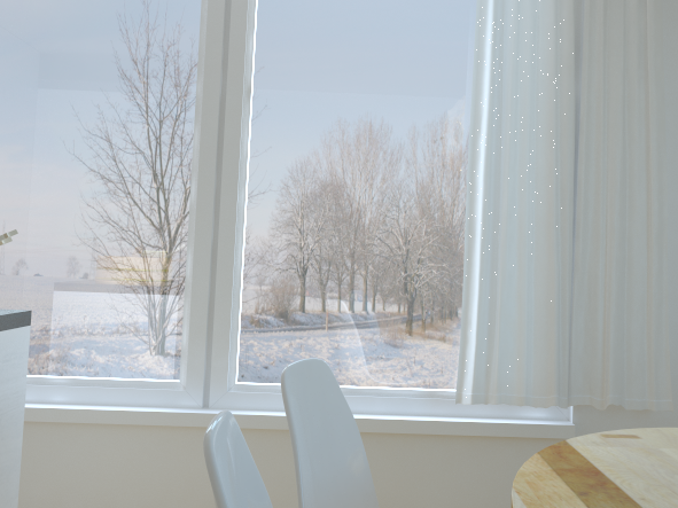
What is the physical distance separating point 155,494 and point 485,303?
139 centimetres

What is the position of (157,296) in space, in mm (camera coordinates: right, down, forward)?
(-681, 157, 3913)

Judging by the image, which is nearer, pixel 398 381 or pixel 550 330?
pixel 550 330

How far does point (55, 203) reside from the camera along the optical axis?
12.9 ft

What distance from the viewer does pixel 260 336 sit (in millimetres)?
3905

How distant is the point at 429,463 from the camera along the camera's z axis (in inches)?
150

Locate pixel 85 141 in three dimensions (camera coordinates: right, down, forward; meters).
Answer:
(-0.97, -0.43, 3.92)

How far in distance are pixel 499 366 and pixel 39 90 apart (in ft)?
6.64

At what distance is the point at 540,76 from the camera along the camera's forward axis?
12.2 feet

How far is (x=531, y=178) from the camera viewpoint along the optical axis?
370 centimetres

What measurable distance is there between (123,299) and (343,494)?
1869mm

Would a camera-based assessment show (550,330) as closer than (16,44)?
Yes

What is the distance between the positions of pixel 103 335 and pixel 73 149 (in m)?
0.71

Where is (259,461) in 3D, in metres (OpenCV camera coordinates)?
(-0.29, 0.75, 3.81)

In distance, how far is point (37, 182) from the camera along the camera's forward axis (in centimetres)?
392

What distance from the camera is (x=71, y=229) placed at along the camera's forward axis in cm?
392

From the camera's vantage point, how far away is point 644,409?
3.78m

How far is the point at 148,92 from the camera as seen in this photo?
3.92 metres

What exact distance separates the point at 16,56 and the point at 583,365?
2435 millimetres

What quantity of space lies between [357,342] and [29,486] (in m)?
1.29
